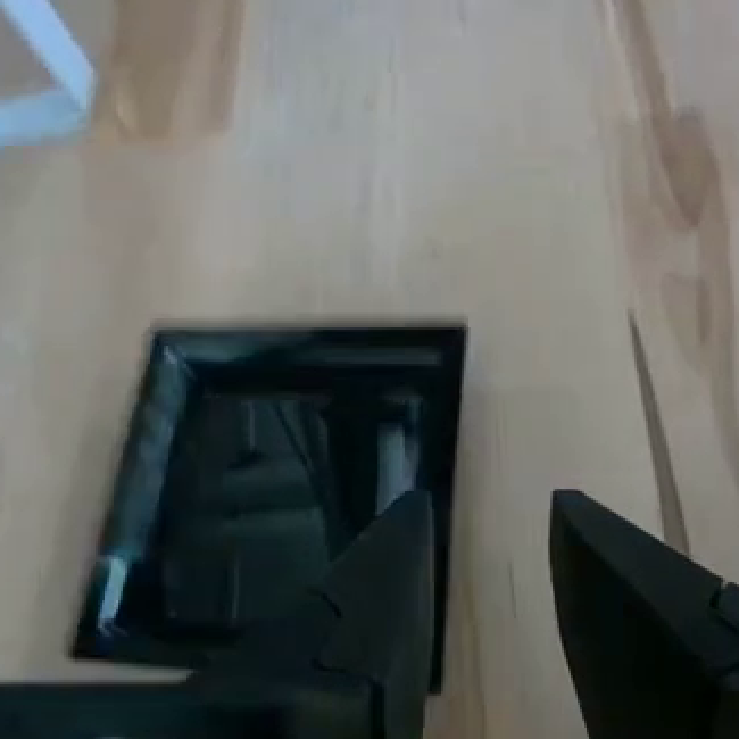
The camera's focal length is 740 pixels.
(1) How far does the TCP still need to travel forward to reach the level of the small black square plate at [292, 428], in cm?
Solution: ~3.2 cm
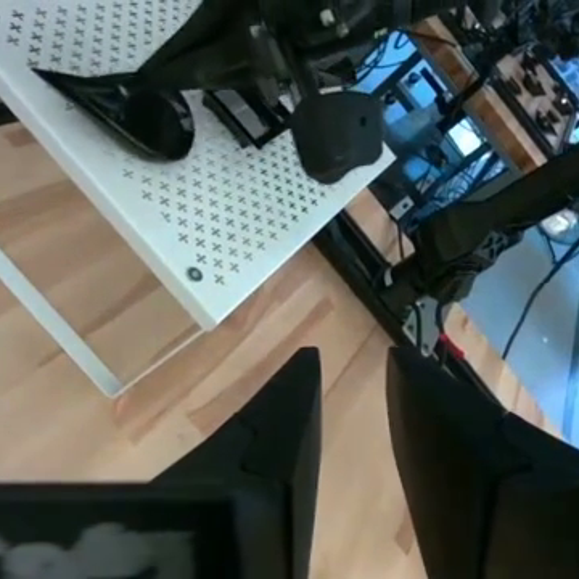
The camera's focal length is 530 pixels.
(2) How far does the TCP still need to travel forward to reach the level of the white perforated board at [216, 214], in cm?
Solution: ~23.0 cm
